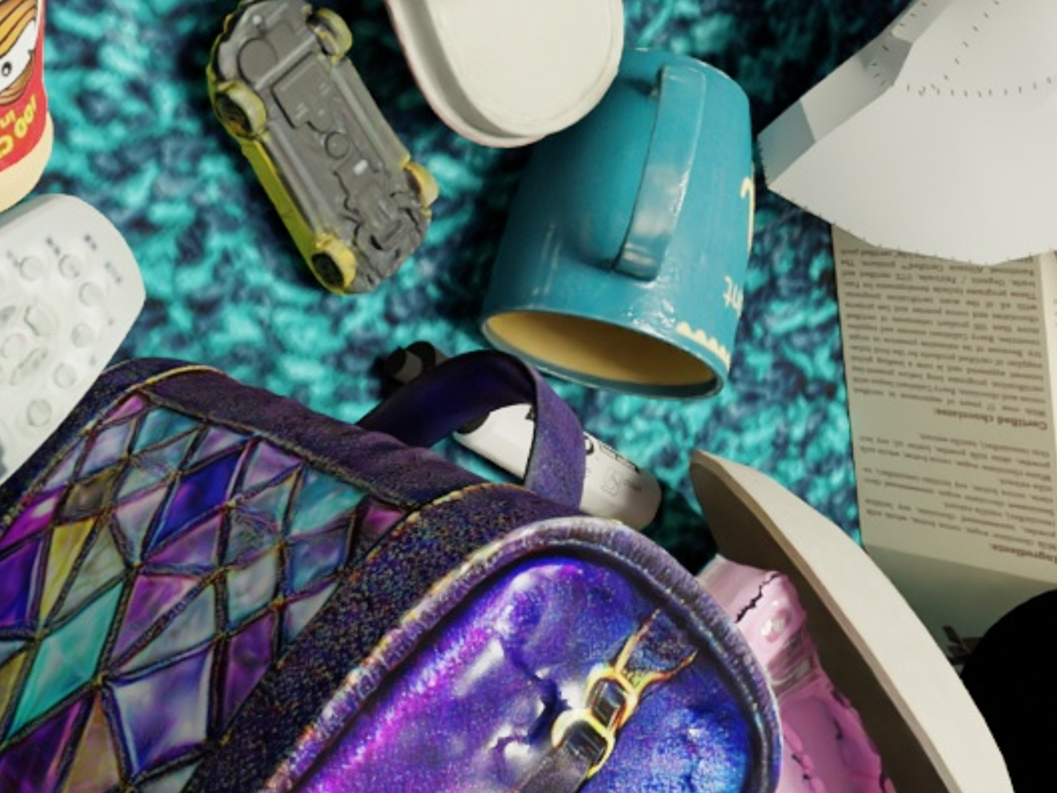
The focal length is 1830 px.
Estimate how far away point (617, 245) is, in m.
0.574
